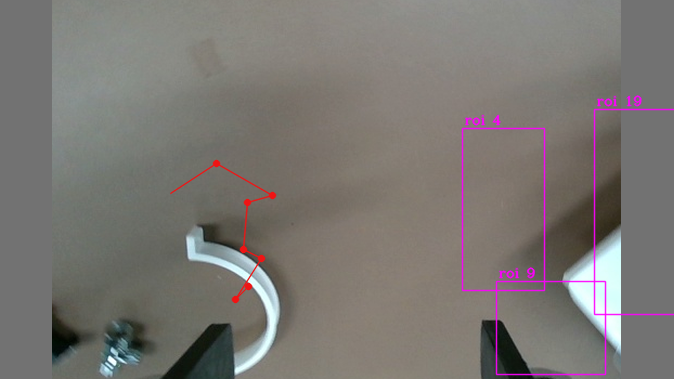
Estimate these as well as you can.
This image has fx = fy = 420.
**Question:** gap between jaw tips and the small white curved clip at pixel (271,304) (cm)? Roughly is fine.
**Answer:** 30 centimetres

